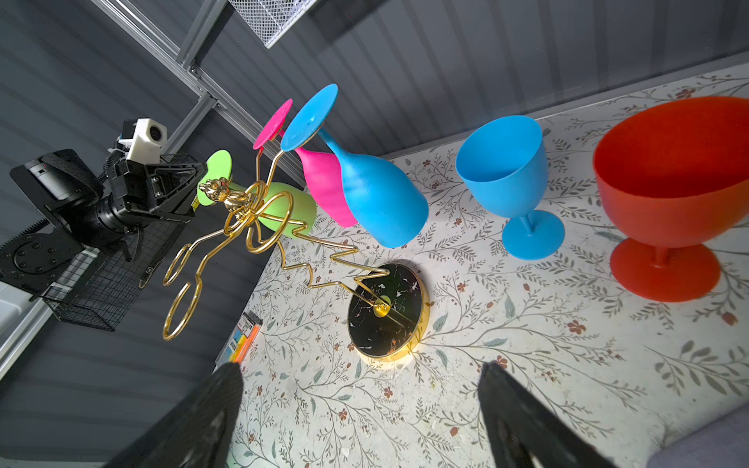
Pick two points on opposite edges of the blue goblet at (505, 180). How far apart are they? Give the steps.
Actual span ≈ 18.4 cm
Endpoints: (492, 121), (524, 259)
Span in the image = √((524 − 492)² + (259 − 121)²) = 142 px
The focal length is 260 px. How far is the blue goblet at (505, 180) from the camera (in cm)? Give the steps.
Depth = focal length × actual span ÷ span in the image = 260 × 18.4 ÷ 142 = 33.7 cm
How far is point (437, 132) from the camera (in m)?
0.623
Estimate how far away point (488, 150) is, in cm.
31.2
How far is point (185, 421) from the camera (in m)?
0.067
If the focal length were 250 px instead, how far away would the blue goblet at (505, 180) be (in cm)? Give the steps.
Depth = focal length × actual span ÷ span in the image = 250 × 18.4 ÷ 142 = 32.4 cm
